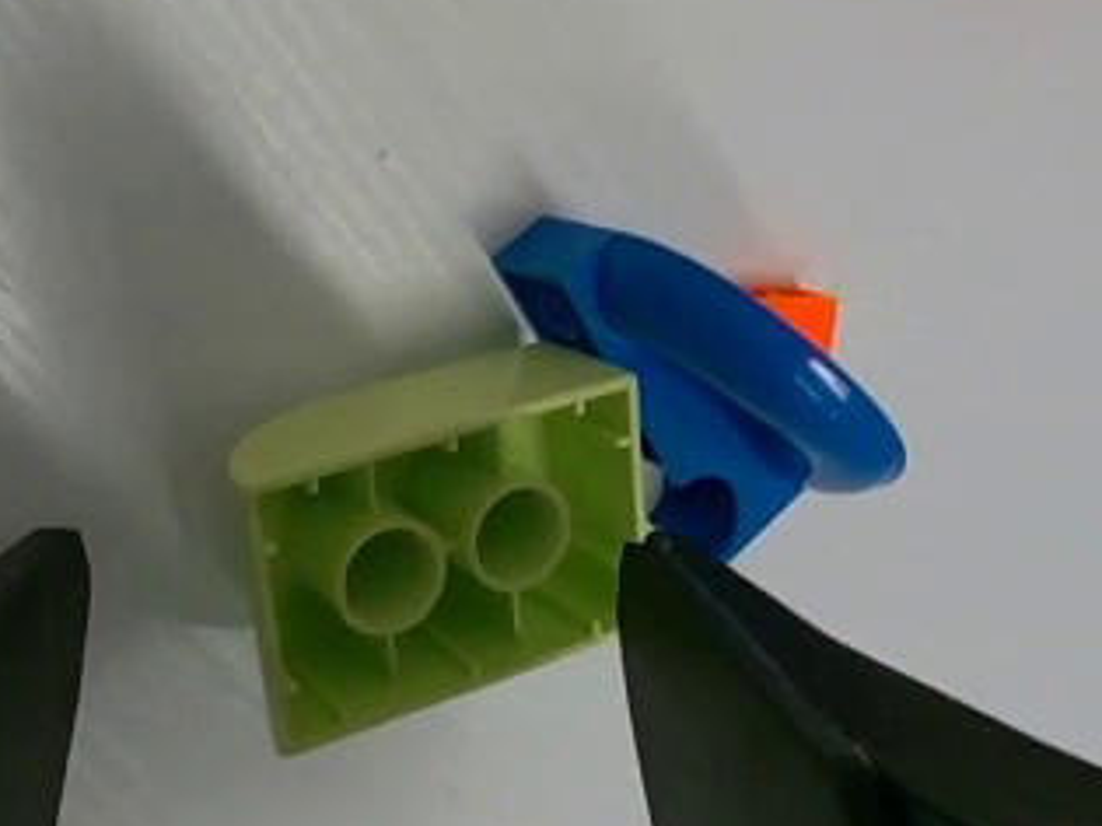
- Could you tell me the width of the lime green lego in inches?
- Approx. 1.8 in.
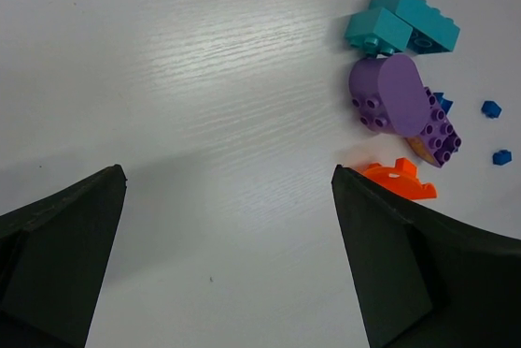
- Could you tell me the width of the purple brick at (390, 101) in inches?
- Approx. 2.0 in.
